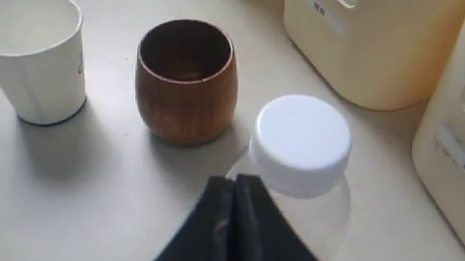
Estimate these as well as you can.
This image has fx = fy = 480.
From this photo, how wide is the wooden cup @ (185, 57)? Report lengths in centimeters. Number only.
7.0

